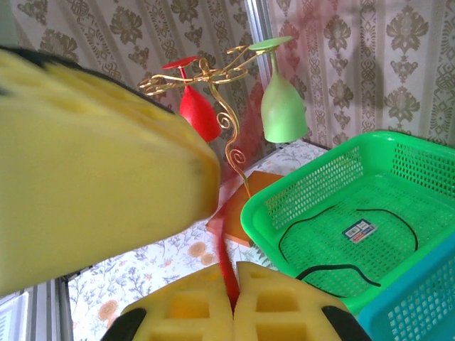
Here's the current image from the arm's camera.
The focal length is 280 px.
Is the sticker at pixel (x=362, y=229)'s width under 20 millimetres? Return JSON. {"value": false}
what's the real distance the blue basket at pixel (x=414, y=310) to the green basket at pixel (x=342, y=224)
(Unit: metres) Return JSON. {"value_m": 0.212}
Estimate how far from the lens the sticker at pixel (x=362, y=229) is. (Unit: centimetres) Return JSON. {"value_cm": 50.7}
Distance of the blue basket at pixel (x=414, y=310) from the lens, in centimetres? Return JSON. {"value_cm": 32.8}
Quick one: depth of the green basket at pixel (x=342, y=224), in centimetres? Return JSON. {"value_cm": 53.0}
